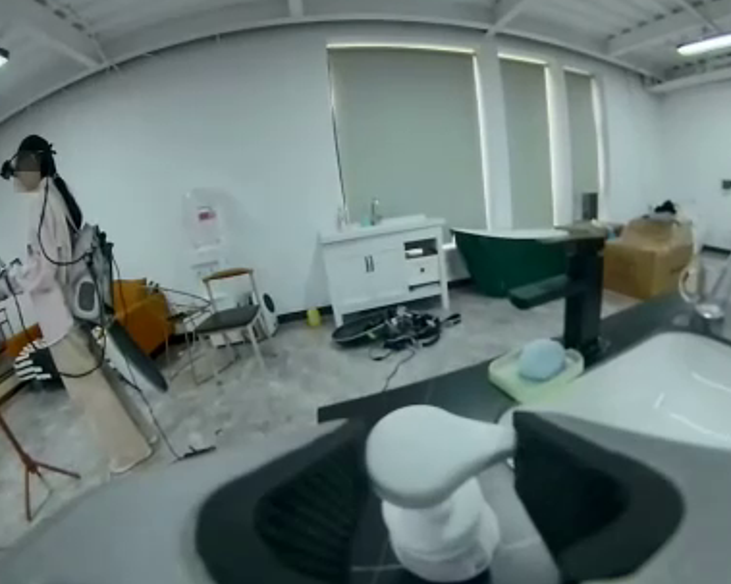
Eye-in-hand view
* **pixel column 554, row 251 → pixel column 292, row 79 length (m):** 2.85
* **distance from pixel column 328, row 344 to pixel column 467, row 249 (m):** 1.38
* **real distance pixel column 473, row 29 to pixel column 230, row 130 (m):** 2.58
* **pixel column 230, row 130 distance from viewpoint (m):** 2.27
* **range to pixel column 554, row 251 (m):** 2.30
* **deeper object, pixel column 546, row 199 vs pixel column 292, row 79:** pixel column 546, row 199
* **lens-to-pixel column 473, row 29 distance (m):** 2.20
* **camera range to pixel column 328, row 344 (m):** 2.21
